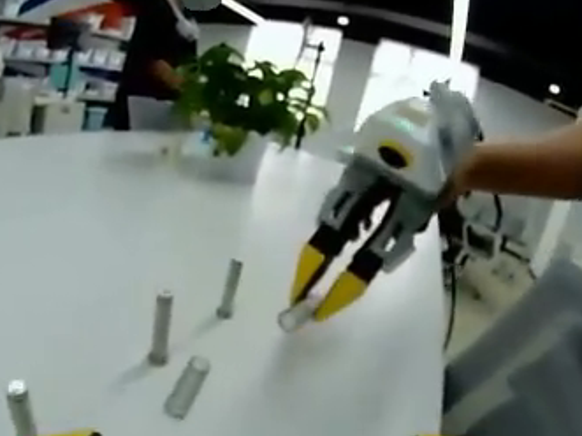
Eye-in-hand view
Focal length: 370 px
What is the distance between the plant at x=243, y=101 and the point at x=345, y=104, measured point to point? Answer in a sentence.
The distance of the plant at x=243, y=101 from the point at x=345, y=104 is about 4.261 m.

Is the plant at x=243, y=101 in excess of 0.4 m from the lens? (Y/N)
Y.

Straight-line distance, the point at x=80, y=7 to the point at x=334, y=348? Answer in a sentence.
The point at x=80, y=7 and the point at x=334, y=348 are 5.500 m apart.

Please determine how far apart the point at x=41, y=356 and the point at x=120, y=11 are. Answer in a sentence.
The vector from the point at x=41, y=356 to the point at x=120, y=11 has a length of 5.575 m.

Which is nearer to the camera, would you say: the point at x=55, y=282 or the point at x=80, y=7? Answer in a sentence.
Looking at the point at x=55, y=282 and the point at x=80, y=7, the camera sits closer to the point at x=55, y=282.

